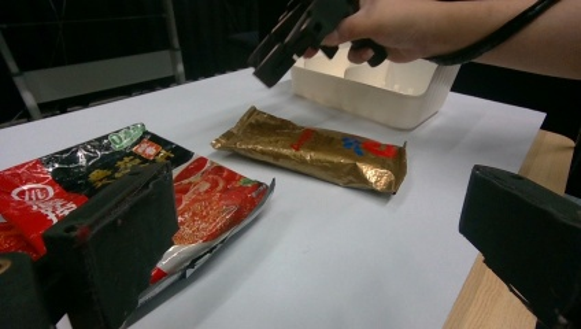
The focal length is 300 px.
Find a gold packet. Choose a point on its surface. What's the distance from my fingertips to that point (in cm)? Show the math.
Where the fingertips would meet: at (316, 184), depth ≈ 11.4 cm
Gold packet: at (311, 147), depth ≈ 30.5 cm
Ahead = object depth − fingertip depth = 30.5 − 11.4 = 19.1 cm
Right of the fingertips ≈ 1.2 cm
Down from the fingertips ≈ -2.5 cm
Distance = √(ahead² + right² + down²) = √(19.1² + 1.2² + (-2.5)²) = 19.3 cm
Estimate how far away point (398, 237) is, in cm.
23.9
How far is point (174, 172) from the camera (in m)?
0.26
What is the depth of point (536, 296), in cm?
6.9
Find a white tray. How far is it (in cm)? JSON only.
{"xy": [384, 96], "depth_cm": 38.2}
